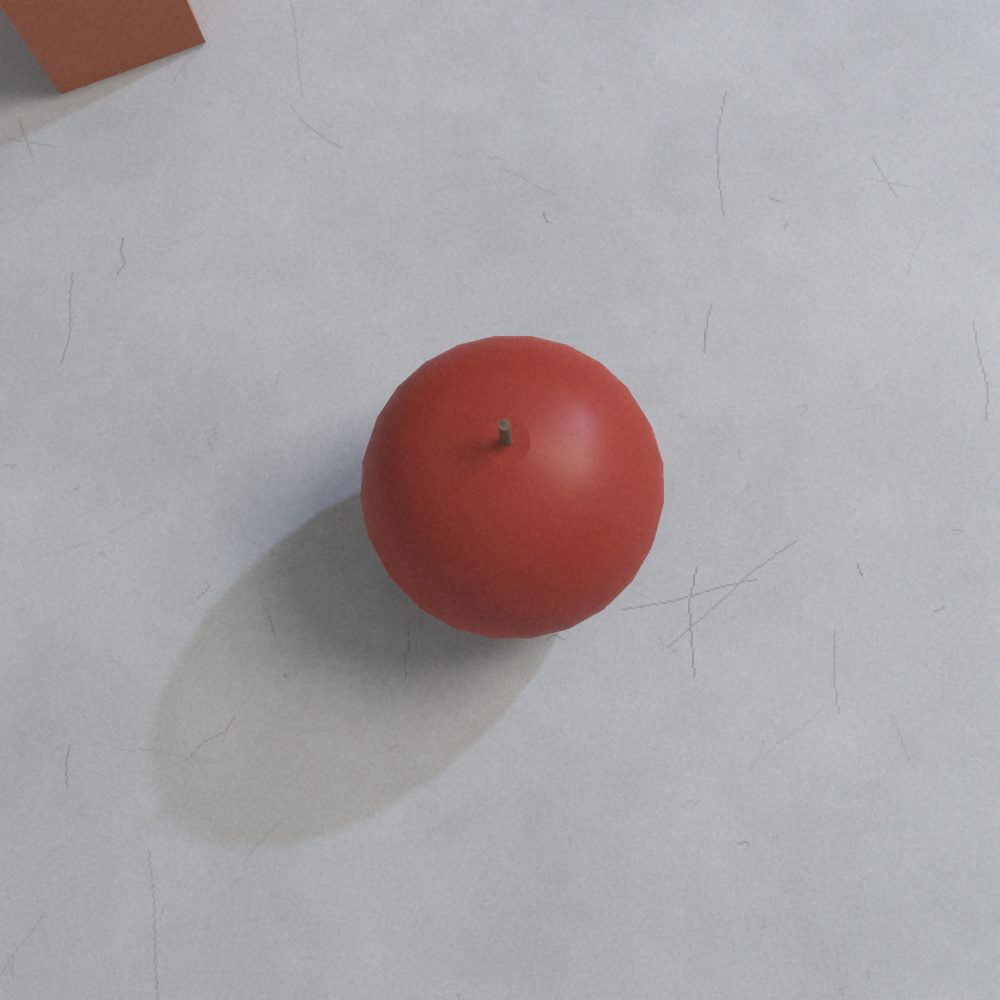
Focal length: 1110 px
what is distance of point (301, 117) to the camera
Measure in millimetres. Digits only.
329
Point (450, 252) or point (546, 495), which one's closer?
point (546, 495)
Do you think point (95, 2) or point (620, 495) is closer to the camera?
point (620, 495)
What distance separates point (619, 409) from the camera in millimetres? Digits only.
240
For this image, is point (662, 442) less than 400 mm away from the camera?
yes
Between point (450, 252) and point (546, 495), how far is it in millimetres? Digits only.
114
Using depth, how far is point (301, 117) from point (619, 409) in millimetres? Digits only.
155
